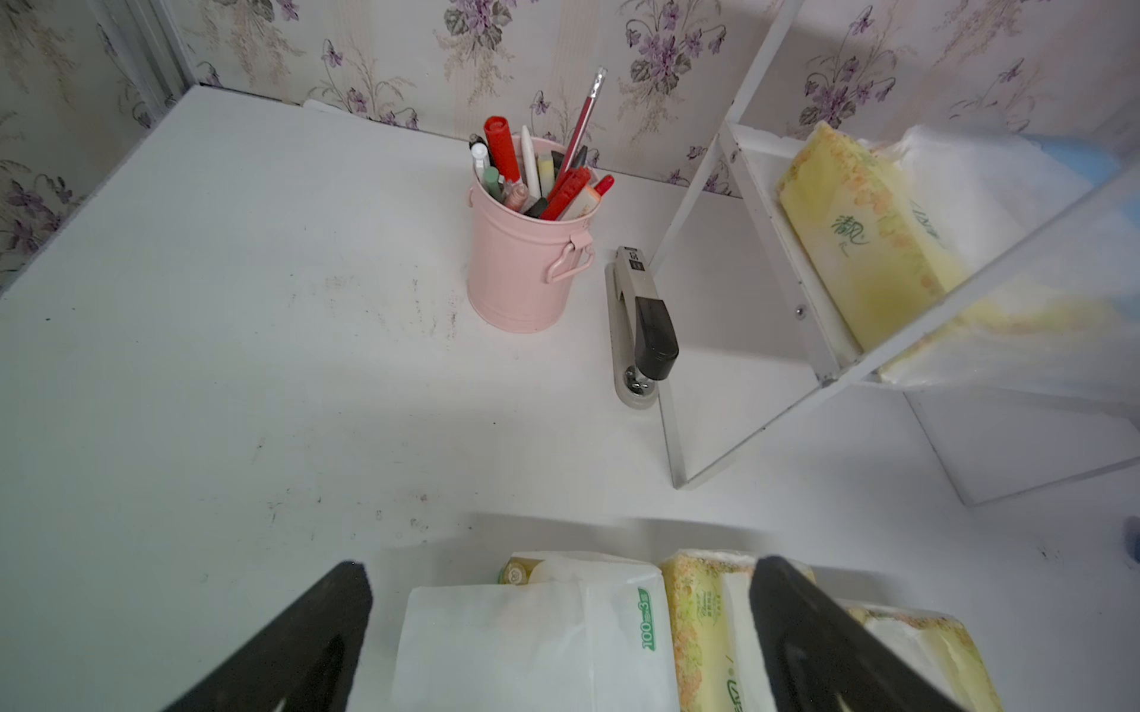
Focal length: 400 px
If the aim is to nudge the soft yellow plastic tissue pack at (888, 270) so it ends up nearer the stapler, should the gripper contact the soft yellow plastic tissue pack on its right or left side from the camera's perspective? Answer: Right
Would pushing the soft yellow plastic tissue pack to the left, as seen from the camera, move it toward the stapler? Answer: Yes
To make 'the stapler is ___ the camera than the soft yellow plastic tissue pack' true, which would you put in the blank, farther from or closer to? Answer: Farther from
